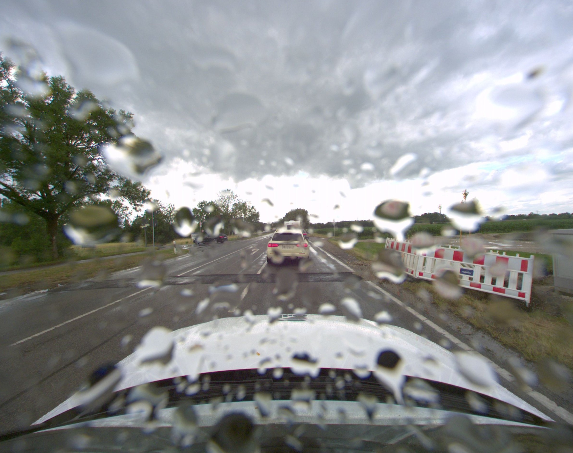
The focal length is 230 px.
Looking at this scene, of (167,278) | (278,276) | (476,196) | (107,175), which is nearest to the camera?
(167,278)

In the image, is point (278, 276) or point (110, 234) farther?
point (110, 234)

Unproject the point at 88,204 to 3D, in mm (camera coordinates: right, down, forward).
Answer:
(-18995, -2049, 22127)

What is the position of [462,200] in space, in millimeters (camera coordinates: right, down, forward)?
(9965, -1425, 13216)

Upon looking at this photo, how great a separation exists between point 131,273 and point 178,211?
194 feet

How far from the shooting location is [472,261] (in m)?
5.68

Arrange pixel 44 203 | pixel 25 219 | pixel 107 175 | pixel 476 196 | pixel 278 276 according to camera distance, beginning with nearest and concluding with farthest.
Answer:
1. pixel 278 276
2. pixel 476 196
3. pixel 44 203
4. pixel 107 175
5. pixel 25 219

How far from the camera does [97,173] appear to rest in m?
18.4

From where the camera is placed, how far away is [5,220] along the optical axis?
50.5 meters

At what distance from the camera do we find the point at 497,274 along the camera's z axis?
8.50 m

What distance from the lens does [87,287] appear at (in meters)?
6.94

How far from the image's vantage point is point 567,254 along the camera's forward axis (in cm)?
761

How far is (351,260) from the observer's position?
11365 millimetres

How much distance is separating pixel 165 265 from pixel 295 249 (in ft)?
21.2

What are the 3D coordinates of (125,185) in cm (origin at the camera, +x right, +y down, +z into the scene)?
(-1370, -342, 1963)

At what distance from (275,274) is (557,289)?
9.51 m

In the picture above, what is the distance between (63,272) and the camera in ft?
34.3

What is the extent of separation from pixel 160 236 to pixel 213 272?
54.0 m

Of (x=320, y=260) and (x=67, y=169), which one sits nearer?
(x=320, y=260)

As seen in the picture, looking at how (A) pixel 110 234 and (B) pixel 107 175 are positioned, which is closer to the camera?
(B) pixel 107 175

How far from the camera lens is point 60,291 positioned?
6586mm

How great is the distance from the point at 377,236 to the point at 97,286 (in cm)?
3682

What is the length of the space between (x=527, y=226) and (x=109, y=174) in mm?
62527
